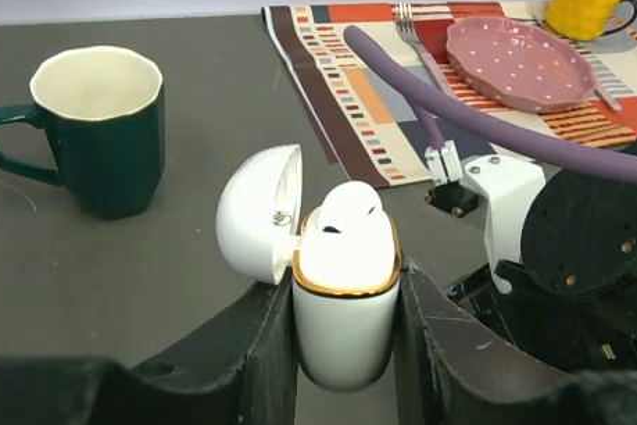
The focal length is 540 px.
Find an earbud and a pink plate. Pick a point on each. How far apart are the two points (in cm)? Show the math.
Earbud: pixel (353, 206), depth ≈ 12.6 cm
Pink plate: pixel (525, 70), depth ≈ 68.9 cm
Gap in the image plane ≈ 28.2 cm
Depth gap = 68.9 − 12.6 = 56.3 cm
Straight-line distance = √(gap in the image plane² + depth gap²) = √(28.2² + 56.3²) = 63.0 cm
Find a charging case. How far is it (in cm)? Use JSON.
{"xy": [346, 272], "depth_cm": 10.7}
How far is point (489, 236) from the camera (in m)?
0.29
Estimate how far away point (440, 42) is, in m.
0.71
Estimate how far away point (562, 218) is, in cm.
19.8
